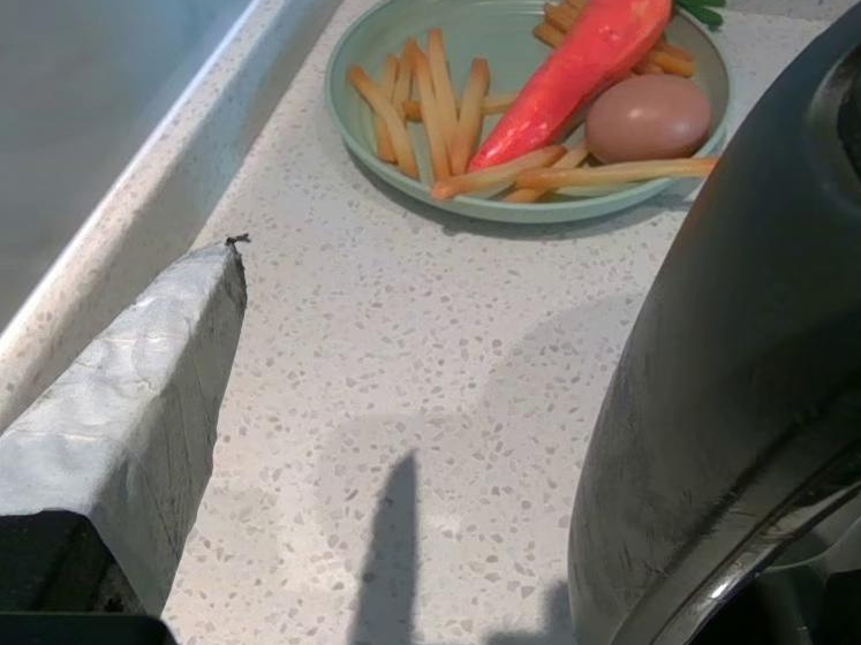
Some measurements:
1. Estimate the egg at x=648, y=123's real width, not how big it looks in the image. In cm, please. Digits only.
5.6
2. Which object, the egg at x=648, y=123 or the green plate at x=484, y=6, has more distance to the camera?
green plate
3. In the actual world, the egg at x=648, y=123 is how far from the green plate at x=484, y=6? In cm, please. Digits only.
15.5
